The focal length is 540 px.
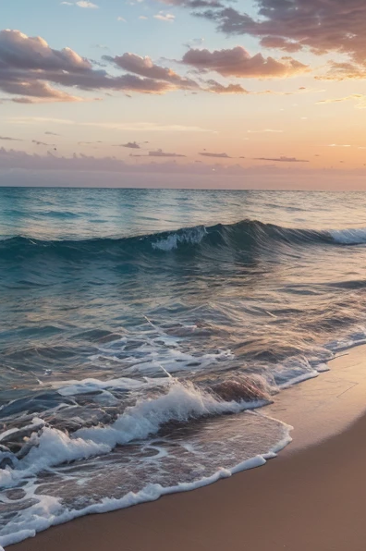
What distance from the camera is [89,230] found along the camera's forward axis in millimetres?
35449

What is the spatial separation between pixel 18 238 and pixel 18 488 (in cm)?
2043

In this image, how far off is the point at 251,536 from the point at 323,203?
226 feet

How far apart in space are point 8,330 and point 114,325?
2461mm

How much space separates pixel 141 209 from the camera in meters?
56.0

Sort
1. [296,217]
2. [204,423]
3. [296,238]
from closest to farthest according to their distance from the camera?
1. [204,423]
2. [296,238]
3. [296,217]

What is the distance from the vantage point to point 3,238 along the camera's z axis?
90.6 feet

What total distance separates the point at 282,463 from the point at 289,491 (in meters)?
0.65

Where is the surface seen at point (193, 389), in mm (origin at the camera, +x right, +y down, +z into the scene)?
(164, 1758, 8207)

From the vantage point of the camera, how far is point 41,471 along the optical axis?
20.2ft

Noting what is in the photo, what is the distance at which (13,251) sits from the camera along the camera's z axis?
78.2ft

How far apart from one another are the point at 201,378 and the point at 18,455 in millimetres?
3424

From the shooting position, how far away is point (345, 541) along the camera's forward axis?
165 inches

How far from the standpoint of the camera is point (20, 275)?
68.7 ft

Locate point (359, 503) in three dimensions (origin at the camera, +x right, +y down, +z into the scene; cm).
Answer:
(165, 213, 486)

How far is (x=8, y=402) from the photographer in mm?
8225

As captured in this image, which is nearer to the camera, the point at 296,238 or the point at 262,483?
the point at 262,483

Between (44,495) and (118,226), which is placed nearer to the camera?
(44,495)

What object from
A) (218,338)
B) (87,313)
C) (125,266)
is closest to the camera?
(218,338)

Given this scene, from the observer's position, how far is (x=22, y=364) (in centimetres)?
1011

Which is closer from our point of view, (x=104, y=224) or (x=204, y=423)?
(x=204, y=423)

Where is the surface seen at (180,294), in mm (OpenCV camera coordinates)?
(-70, 632, 17542)

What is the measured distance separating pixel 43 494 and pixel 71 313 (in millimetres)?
9353
